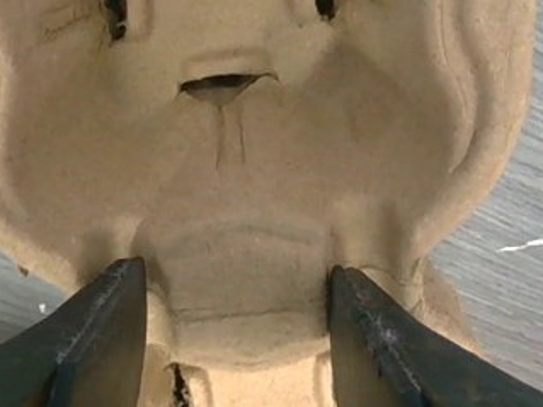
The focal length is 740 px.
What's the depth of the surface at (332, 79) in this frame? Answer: 16.0 cm.
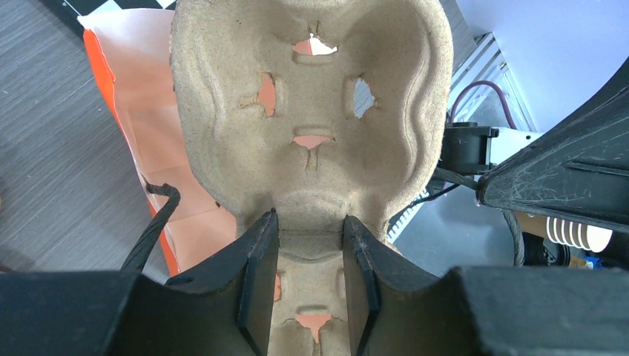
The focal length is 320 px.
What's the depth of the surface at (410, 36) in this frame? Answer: 11.4 cm.
